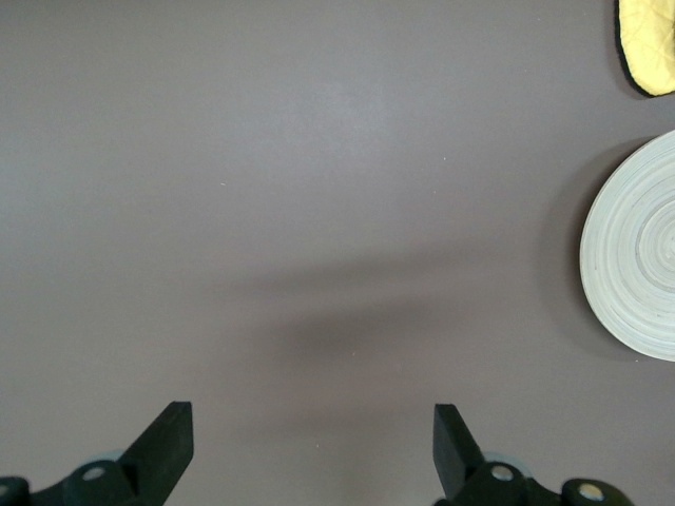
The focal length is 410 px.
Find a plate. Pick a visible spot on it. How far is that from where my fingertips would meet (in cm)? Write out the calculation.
Where the fingertips would meet: at (315, 412), depth ~ 16.4 cm
Plate: at (627, 257), depth ~ 50.2 cm
Ahead = object depth - fingertip depth = 50.2 - 16.4 = 33.8 cm
Right of the fingertips ~ 36.5 cm
Down from the fingertips ~ -6.2 cm
Total distance = sqrt(ahead**2 + right**2 + down**2) = sqrt(33.8**2 + 36.5**2 + (-6.2)**2) = 50.1 cm
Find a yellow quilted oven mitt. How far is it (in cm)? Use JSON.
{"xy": [645, 20], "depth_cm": 45.8}
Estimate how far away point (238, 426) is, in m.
0.58
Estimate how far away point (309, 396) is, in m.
0.57
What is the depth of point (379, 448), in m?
0.58
